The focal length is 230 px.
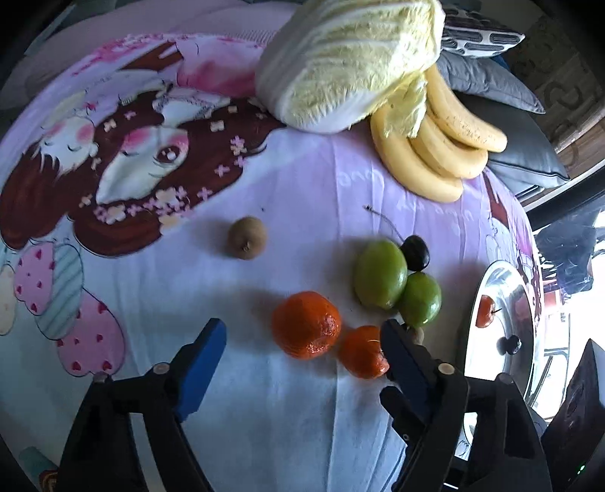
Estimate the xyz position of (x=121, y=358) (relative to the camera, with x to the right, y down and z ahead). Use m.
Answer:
(-0.114, 0.062, 0.105)

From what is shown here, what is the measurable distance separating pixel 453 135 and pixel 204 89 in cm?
26.4

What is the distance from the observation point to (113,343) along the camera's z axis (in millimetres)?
105

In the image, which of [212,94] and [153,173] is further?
[212,94]

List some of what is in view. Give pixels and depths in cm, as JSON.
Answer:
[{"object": "brown longan", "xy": [247, 237], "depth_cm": 13.4}, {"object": "large tangerine", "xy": [306, 324], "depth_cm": 11.9}, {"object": "dark cherry", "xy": [415, 253], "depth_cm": 17.3}]

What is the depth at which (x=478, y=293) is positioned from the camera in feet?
0.57

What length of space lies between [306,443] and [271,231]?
15.4 cm

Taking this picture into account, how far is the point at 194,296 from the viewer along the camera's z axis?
0.13 m

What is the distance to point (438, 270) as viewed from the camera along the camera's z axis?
0.659 feet

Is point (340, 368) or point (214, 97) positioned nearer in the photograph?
point (340, 368)

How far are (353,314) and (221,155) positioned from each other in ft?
0.52

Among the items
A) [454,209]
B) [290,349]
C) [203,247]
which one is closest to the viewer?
[290,349]

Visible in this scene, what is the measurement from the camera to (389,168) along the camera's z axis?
0.21 m

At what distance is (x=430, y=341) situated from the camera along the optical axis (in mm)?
176

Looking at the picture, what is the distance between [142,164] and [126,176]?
1.6cm

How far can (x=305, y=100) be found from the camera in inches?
5.87

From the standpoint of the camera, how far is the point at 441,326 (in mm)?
185

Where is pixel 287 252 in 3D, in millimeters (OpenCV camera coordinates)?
(-10, -5, 159)
